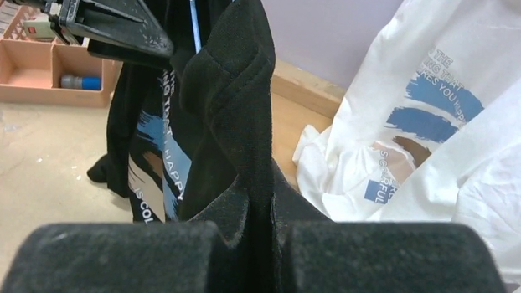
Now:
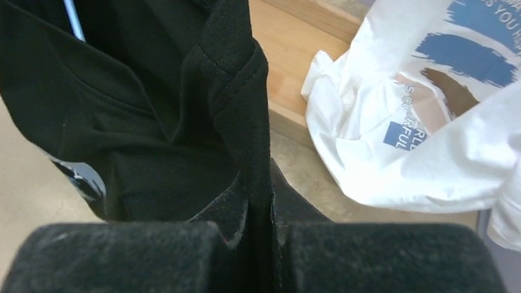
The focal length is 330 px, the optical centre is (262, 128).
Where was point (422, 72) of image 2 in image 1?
[394, 139]
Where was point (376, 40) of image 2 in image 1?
[354, 115]
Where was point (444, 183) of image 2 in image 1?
hidden
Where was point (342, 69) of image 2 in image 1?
[327, 140]
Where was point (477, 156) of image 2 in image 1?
[435, 198]
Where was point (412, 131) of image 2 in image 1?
[388, 187]
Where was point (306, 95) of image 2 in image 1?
[297, 161]
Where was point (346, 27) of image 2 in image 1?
[329, 105]
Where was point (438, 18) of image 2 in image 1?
[400, 96]
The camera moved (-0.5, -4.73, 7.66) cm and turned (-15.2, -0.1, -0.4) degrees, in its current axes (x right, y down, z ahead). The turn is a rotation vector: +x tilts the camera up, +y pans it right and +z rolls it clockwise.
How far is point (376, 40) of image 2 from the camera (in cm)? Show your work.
Match in image 1: (354, 115)
Lens distortion: small
Without the rotation = (354, 115) rotated by (15.2, 0.1, 0.4) degrees = (359, 25)
Shift in x = 359 - 376 = -17 px
Pixels from centre = 359 - 262 = 97 px
Depth = (focal length · move right - pixels from centre · move ahead) / shift = (330 · (-0.5) - 97 · 7.66) / (-17) = (-165 - 743.02) / (-17) = -908.02 / (-17) = 53.4 cm
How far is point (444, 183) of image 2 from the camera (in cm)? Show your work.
Match in image 1: hidden, so can't triangulate
Depth by eye ≈ 34.3 cm
